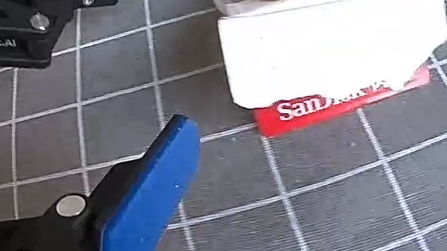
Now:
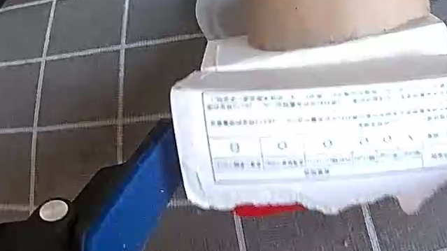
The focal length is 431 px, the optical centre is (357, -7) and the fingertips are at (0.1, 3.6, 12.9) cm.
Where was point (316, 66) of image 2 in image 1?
[313, 6]
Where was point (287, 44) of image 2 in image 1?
out of view
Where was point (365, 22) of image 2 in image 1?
out of view
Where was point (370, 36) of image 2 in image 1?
out of view
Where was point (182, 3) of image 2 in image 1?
out of view
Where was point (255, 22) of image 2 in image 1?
out of view
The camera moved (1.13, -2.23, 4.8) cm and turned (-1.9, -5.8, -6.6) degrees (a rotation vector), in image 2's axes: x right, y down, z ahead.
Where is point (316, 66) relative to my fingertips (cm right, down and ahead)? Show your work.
Same point in image 1: (313, 6)
Lens distortion: small
Without the rotation = (313, 6) rotated by (1.9, 5.8, 6.6) degrees = (356, -11)
Parallax in y = -11 − 66 = -77 px
Pixels from centre = -11 − (-7) = -4 px
Depth = (focal length × move down − pixels from centre × move ahead) ÷ parallax = (431 × (-2.23) − (-4) × 4.8) ÷ (-77) = (-961.13 − (-19.2)) ÷ (-77) = -941.93 ÷ (-77) = 12.2 cm
Right of the camera = (x − centre x) × depth ÷ focal length = (316 − 357) × 12.2 ÷ 431 = -1.2 cm
Down from the camera = (y − centre y) × depth ÷ focal length = (66 − (-7)) × 12.2 ÷ 431 = 2.1 cm
Offset = (right, down, depth) − fingertips = (-1.2, 2.1, 12.2) − (0.1, 3.6, 12.9) = (-1.3, -1.5, -0.7) cm
Between the fingers? maybe
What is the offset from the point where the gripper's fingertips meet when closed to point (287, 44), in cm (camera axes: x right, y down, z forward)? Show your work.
Same point in image 1: out of view, so can't triangulate
Depth by eye ≈ 12.0 cm
Right of the camera = (x − centre x) × depth ÷ focal length = (287 − 357) × 12.0 ÷ 431 = -1.9 cm
Down from the camera = (y − centre y) × depth ÷ focal length = (44 − (-7)) × 12.0 ÷ 431 = 1.4 cm
Offset = (right, down, depth) − fingertips = (-1.9, 1.4, 12.0) − (0.1, 3.6, 12.9) = (-2.0, -2.2, -0.9) cm
Between the fingers? no
